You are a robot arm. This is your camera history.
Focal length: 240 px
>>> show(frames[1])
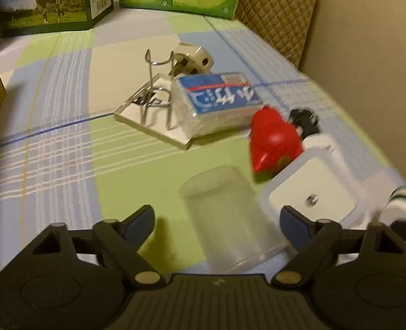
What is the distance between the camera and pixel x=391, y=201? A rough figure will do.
0.14 m

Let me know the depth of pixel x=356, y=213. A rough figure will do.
0.14 m

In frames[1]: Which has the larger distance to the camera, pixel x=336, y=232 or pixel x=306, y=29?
Pixel x=306, y=29

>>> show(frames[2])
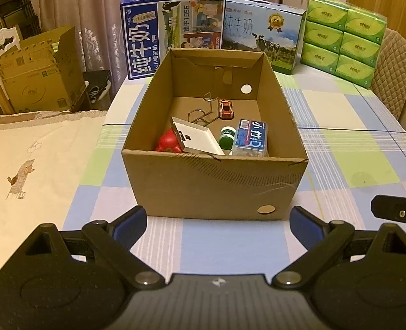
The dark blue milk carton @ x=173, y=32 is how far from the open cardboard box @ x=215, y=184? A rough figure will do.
0.47 m

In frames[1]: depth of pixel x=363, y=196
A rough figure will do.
0.14 m

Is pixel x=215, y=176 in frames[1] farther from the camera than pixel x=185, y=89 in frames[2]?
No

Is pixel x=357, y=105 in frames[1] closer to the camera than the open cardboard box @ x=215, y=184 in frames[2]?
No

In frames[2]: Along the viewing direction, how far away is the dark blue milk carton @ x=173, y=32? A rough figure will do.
0.56 m

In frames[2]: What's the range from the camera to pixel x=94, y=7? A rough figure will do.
1.29 m

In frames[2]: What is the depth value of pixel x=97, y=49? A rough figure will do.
1.52 m

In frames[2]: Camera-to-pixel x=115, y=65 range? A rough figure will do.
1.61 m

